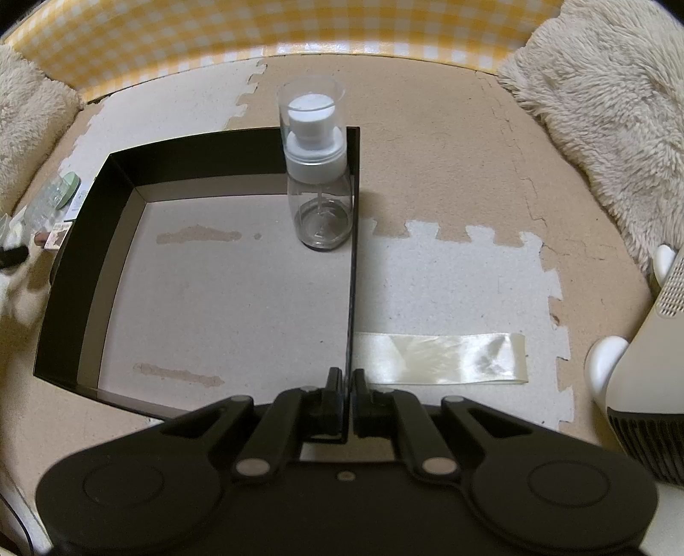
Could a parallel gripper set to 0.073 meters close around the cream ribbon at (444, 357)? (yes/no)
Yes
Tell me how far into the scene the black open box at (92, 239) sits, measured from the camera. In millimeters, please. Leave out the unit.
179
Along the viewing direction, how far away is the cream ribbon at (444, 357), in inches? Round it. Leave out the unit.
8
